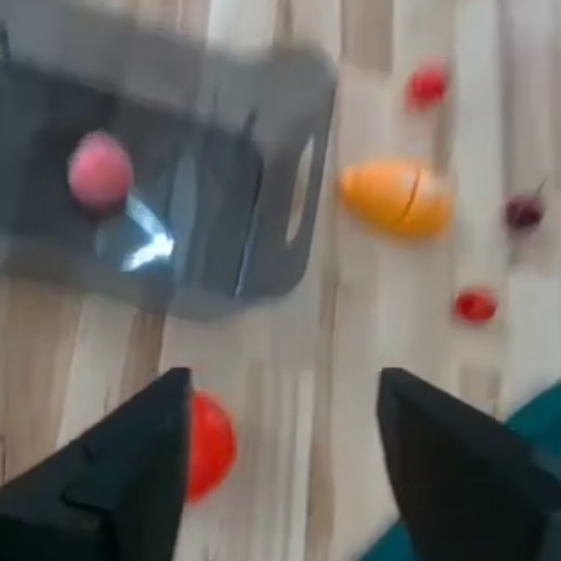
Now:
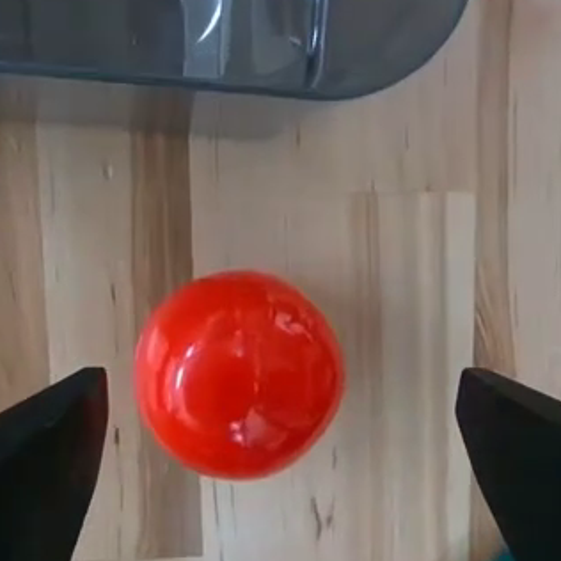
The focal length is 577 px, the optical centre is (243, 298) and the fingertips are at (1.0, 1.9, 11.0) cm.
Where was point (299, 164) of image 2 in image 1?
[223, 341]
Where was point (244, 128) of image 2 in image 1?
[198, 313]
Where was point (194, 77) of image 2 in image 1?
[175, 279]
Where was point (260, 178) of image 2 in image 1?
[201, 343]
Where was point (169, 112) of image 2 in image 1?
[159, 297]
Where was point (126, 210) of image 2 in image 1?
[124, 354]
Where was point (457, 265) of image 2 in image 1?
[303, 413]
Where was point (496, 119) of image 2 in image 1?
[327, 336]
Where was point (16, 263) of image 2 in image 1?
[54, 370]
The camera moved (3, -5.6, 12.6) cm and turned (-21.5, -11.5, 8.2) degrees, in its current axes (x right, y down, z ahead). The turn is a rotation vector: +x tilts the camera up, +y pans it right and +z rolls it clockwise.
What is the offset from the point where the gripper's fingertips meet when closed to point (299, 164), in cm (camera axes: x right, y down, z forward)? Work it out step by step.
Match in image 1: (223, 341)
Lens distortion: small
Without the rotation = (223, 341) rotated by (21.5, 11.5, -8.2) degrees = (333, 112)
Disparity in y = 112 - 164 = -52 px
Pixels from centre = 112 - 298 = -186 px
Depth = (focal length × move down - pixels from centre × move ahead) / disparity = (577 × (-5.6) - (-186) × 12.6) / (-52) = (-3231.2 - (-2343.6)) / (-52) = -887.6 / (-52) = 17.1 cm
Right of the camera = (x - centre x) × depth / focal length = (299 - 243) × 17.1 / 577 = 1.7 cm
Down from the camera = (y - centre y) × depth / focal length = (164 - 298) × 17.1 / 577 = -4.0 cm
Offset = (right, down, depth) - fingertips = (1.7, -4.0, 17.1) - (1.0, 1.9, 11.0) = (0.7, -5.9, 6.1) cm
Between the fingers? no
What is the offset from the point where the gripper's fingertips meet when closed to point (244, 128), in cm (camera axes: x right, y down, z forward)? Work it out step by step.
Match in image 1: (198, 313)
Lens distortion: small
Without the rotation = (198, 313) rotated by (21.5, 11.5, -8.2) degrees = (302, 86)
Disparity in x = 302 - 244 = 58 px
Pixels from centre = 302 - 243 = 59 px
Depth = (focal length × move right - pixels from centre × move ahead) / disparity = (577 × 3 - 59 × 12.6) / 58 = (1731 - 743.4) / 58 = 987.6 / 58 = 17.0 cm
Right of the camera = (x - centre x) × depth / focal length = (244 - 243) × 17.0 / 577 = 0.0 cm
Down from the camera = (y - centre y) × depth / focal length = (128 - 298) × 17.0 / 577 = -5.0 cm
Offset = (right, down, depth) - fingertips = (0.0, -5.0, 17.0) - (1.0, 1.9, 11.0) = (-1.0, -6.9, 6.0) cm
Between the fingers? no
